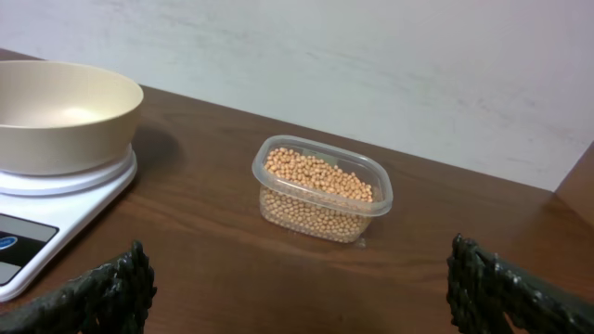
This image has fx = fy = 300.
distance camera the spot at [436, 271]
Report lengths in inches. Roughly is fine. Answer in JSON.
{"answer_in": 14}
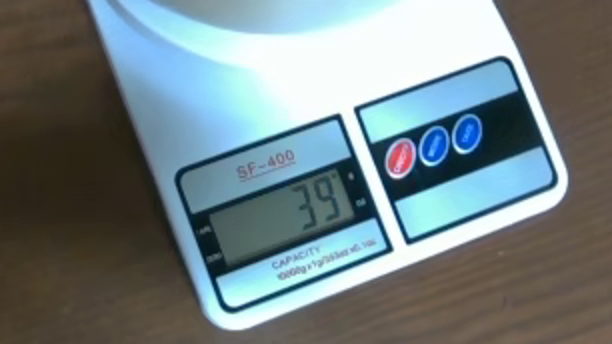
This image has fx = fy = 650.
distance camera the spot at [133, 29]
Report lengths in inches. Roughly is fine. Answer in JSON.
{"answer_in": 10}
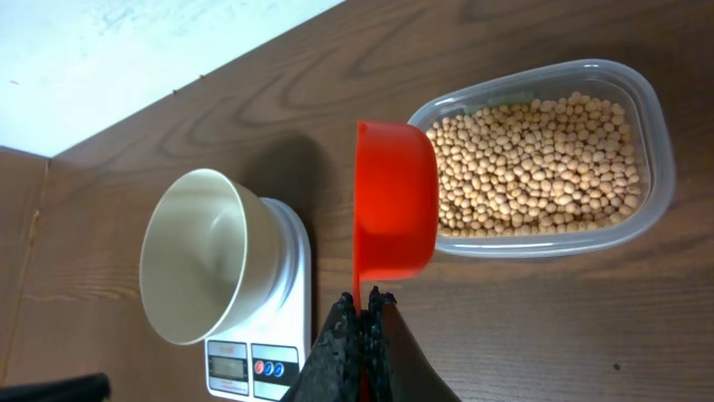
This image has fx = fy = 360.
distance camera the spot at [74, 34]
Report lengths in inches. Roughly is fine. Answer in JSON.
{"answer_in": 19}
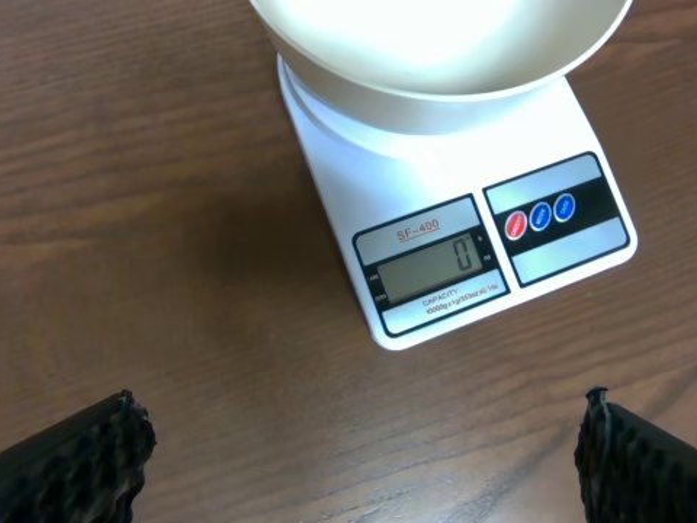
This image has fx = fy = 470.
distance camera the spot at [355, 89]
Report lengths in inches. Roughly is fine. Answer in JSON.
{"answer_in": 7}
